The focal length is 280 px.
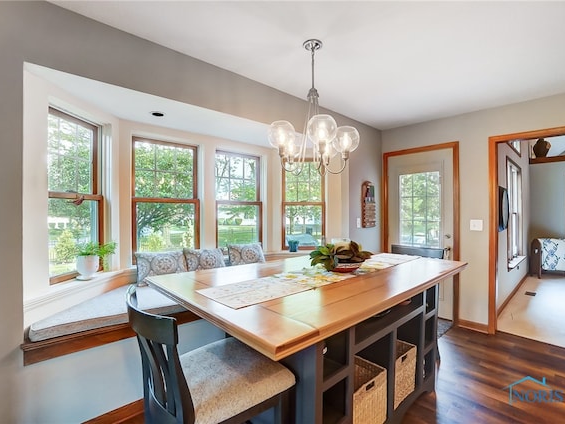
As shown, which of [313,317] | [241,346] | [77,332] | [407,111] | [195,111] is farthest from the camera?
[407,111]

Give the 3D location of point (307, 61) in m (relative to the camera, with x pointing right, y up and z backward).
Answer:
(0.19, 1.12, -2.10)

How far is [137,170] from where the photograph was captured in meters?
2.71

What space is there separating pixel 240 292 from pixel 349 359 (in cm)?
59

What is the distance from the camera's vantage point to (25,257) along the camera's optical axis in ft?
5.44

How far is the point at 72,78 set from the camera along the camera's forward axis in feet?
5.67

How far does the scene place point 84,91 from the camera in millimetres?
1934

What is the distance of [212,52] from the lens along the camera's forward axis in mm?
2035

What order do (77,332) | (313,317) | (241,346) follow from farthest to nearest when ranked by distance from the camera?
1. (77,332)
2. (241,346)
3. (313,317)

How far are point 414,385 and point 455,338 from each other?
1.37 metres

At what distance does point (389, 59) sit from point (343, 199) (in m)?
1.61

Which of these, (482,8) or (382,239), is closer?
(482,8)

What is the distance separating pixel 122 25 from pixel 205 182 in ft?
4.92

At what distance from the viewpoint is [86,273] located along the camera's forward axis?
7.01ft

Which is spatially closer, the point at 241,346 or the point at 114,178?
the point at 241,346

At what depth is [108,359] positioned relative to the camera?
6.03 feet

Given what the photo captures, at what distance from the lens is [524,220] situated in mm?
5390

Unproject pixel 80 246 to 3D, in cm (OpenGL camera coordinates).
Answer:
(-154, -26, -224)

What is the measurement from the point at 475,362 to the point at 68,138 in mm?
3714

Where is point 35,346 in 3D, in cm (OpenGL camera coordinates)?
(-132, -72, -158)

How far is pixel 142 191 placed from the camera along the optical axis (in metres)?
2.72

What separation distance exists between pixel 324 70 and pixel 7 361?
2674 millimetres

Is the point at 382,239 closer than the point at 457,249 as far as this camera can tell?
No
